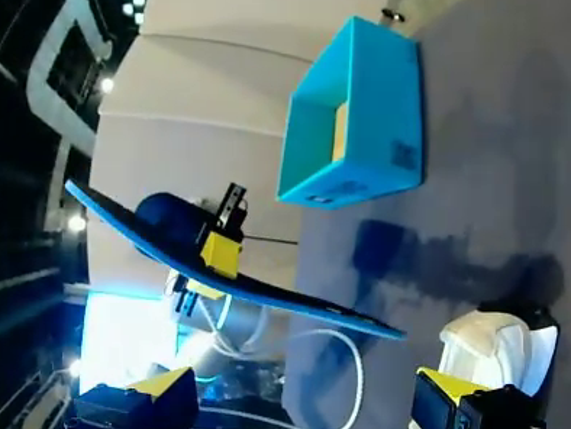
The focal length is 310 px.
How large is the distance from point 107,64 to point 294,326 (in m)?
5.63

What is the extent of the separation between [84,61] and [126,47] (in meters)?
0.78

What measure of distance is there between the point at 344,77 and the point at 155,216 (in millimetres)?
560

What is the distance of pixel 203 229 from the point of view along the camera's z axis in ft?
0.94

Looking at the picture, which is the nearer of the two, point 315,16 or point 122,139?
point 122,139

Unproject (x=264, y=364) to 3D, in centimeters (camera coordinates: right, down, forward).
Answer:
(-17.9, 116.5, 218.3)

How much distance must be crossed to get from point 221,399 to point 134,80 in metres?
2.35

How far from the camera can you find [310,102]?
0.81 m

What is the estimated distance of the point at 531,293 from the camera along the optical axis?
0.23m

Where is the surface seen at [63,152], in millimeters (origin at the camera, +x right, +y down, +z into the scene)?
(-3768, -1209, 4125)

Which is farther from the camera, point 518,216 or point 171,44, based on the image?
point 171,44

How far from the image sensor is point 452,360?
0.23 m

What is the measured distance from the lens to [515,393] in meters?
0.06

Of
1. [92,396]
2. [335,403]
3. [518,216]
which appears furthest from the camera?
[335,403]

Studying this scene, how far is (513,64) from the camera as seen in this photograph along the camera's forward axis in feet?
0.91

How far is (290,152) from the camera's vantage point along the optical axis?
2.563 ft

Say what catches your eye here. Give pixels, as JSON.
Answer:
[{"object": "insole", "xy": [257, 286]}]

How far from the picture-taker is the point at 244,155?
1874mm
